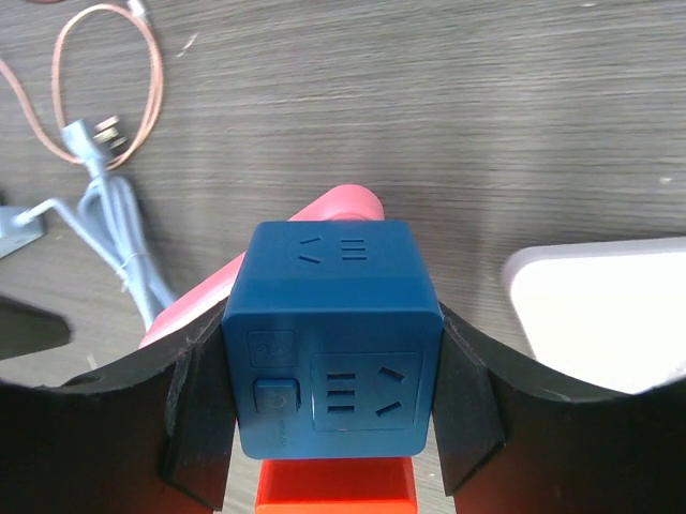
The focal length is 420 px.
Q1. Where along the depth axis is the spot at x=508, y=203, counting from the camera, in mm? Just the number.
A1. 222

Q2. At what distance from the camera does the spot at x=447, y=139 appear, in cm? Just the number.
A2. 23.2

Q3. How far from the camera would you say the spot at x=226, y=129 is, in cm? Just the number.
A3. 29.4

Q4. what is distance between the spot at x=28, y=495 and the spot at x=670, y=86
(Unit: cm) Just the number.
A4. 25.4

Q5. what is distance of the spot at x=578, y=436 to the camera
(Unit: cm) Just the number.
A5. 5.1

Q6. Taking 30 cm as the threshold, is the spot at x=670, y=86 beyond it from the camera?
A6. No.

